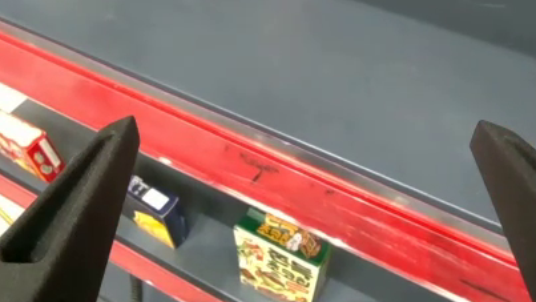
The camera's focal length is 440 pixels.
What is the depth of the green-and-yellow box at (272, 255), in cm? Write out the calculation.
Physical size ≈ 11.2 cm
Endpoints: (235, 234), (322, 283)
Apparent size = sqrt((322 - 235)^2 + (283 - 234)^2) = 100 px
Distance = focal length * physical size / apparent size = 440 * 11.2 / 100 = 49.3 cm
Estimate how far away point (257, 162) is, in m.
0.25
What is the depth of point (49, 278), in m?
0.07
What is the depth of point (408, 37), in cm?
29.8
